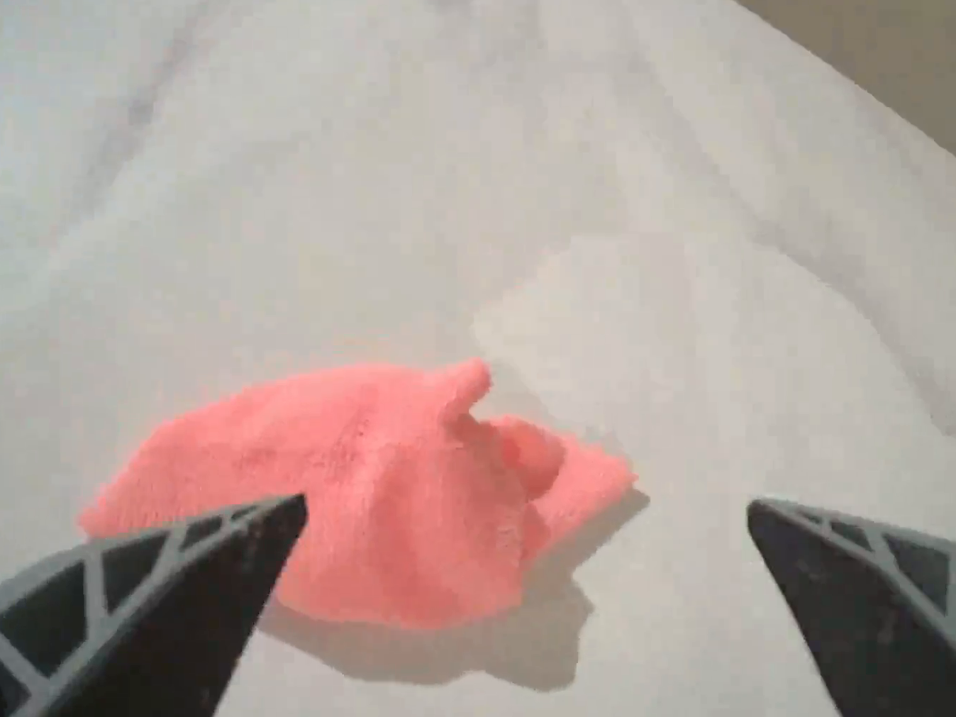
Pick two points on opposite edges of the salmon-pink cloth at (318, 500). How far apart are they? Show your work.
Physical size ≈ 19.1 cm
Endpoints: (82, 513), (631, 484)
Size in pixels = √((631 − 82)² + (513 − 484)²) = 550 px
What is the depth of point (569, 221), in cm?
37.1
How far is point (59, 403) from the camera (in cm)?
22.2
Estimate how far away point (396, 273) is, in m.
0.31
